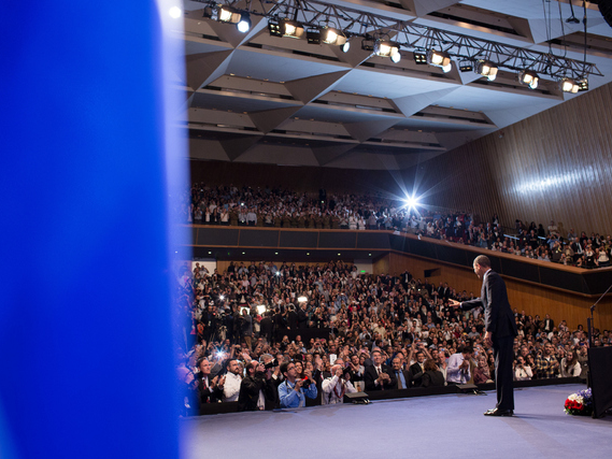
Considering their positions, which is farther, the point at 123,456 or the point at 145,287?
the point at 145,287

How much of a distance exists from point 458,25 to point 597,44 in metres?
4.77

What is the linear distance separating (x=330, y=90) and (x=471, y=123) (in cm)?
587

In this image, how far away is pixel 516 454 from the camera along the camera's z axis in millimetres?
2894

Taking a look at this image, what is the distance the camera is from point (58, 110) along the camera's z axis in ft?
10.1

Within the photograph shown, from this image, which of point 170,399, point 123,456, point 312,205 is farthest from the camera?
point 312,205

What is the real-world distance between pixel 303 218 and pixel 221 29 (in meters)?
9.24

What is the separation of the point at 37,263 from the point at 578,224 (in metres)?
17.7

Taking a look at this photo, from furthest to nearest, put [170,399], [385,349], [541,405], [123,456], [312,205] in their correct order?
1. [312,205]
2. [385,349]
3. [541,405]
4. [170,399]
5. [123,456]

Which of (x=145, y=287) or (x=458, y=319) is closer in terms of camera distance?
(x=145, y=287)

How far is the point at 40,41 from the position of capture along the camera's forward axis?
307 cm

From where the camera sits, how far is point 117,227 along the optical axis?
132 inches

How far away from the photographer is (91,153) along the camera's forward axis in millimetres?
3203

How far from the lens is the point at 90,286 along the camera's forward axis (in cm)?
308

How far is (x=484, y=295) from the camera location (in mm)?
4416

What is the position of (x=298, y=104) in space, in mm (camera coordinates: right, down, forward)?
(-262, -4375, 17957)

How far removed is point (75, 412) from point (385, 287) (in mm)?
15859

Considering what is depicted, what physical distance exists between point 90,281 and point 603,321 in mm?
16191

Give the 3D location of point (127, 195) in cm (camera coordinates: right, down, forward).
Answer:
(-120, -23, 347)

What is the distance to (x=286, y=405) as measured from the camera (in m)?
5.44

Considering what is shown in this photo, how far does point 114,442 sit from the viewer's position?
2.85 meters

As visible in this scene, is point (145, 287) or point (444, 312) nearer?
point (145, 287)

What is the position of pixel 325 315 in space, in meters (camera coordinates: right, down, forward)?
(0.54, 2.37, 14.11)
